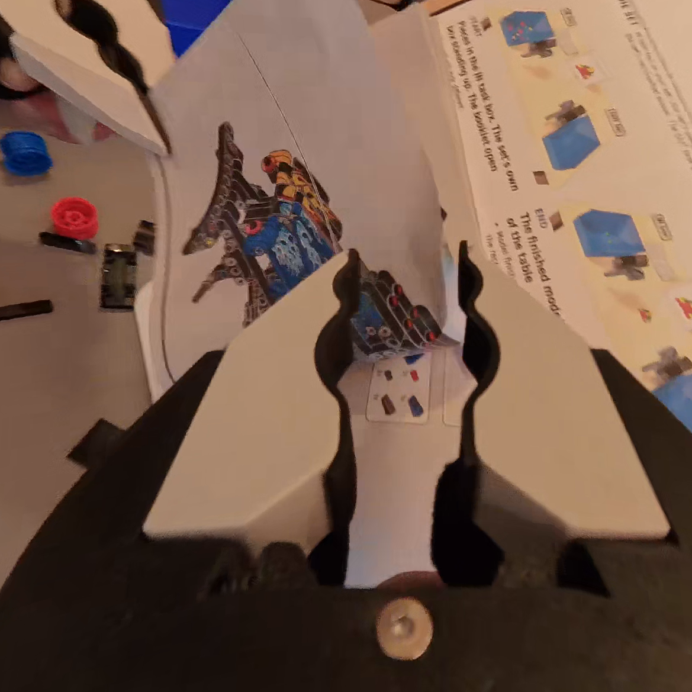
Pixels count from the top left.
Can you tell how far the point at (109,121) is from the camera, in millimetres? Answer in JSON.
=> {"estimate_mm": 201}
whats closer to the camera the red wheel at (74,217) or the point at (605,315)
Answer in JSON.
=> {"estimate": "point at (605,315)"}
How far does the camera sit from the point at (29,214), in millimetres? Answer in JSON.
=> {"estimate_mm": 414}
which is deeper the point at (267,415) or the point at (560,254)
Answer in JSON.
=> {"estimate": "point at (560,254)"}
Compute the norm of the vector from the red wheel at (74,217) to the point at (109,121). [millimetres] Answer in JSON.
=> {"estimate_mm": 244}
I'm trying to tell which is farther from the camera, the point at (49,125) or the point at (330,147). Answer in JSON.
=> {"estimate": "point at (49,125)"}
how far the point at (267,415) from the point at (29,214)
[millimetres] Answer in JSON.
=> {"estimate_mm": 426}
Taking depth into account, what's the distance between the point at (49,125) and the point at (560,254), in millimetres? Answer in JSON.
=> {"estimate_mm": 270}
